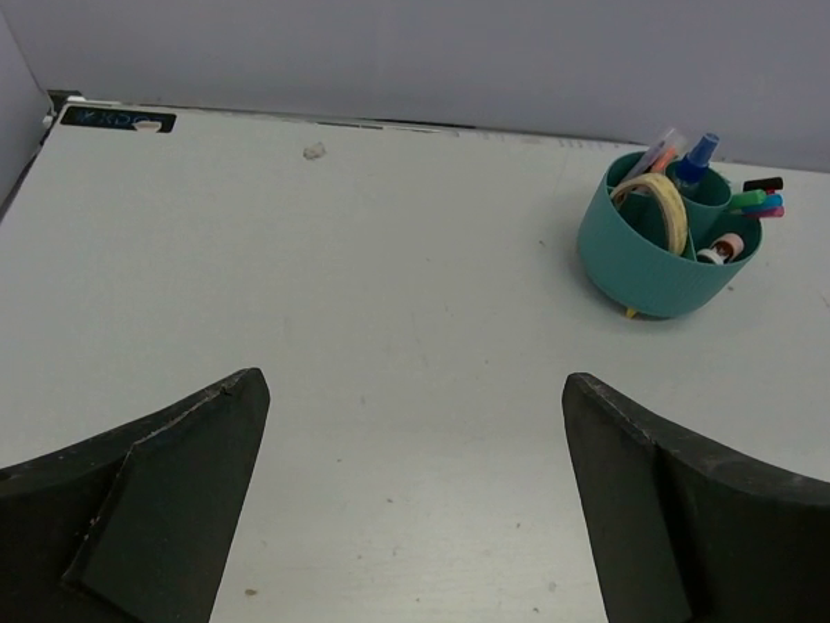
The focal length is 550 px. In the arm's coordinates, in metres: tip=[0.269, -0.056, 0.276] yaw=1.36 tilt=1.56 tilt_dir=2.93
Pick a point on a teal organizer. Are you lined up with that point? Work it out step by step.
Teal organizer: at (628, 262)
Where the gripper would land if lowered vertically: (353, 596)
Offset right in the image ≈ 0.208 m
Offset up in the image ≈ 0.258 m
Image right, in the arm's axes = (cos(yaw), sin(yaw)) = (cos(1.36), sin(1.36)) = (0.209, 0.978)
Image up, in the arm's axes = (-sin(yaw), cos(yaw)) = (-0.978, 0.209)
Move = offset right × image right + offset up × image up = 0.208 × (0.209, 0.978) + 0.258 × (-0.978, 0.209) = (-0.209, 0.257) m
New position = tip + move = (0.269, -0.056) + (-0.209, 0.257) = (0.060, 0.201) m
Length of the move = √((-0.209)² + 0.257²) = 0.331 m
Lined up (within 0.02 m)? 0.331 ≥ 0.02, so no
